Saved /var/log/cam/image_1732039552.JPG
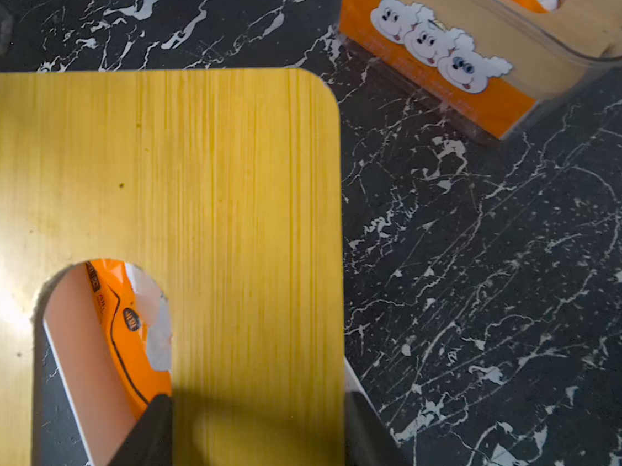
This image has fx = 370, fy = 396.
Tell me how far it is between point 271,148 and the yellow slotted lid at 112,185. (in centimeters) 4.4cm.
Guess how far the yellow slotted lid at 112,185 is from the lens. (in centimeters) 9.3cm.
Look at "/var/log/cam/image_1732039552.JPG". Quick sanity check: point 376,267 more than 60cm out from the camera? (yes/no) No.
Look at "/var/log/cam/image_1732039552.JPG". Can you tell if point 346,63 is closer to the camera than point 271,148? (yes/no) No.
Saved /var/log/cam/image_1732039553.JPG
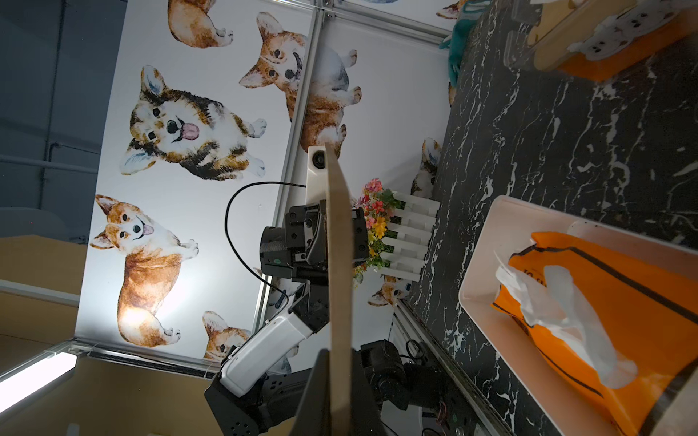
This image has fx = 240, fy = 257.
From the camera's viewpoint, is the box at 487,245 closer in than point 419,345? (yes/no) Yes.
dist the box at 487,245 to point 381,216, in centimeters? 31.7cm.
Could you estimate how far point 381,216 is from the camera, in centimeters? 59.3cm.
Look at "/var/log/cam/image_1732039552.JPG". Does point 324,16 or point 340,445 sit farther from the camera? Point 324,16.
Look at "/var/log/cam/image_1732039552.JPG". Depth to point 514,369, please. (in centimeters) 27.8cm.
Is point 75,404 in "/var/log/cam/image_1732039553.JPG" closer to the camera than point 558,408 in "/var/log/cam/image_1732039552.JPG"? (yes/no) No.
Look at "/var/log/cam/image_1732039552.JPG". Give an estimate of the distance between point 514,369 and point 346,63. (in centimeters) 24.7cm.
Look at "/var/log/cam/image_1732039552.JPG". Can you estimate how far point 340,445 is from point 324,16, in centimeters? 32.5cm.
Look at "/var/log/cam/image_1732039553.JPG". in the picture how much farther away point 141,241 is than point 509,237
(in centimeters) 45.8cm.
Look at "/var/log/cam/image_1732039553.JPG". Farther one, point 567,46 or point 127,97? Point 127,97.
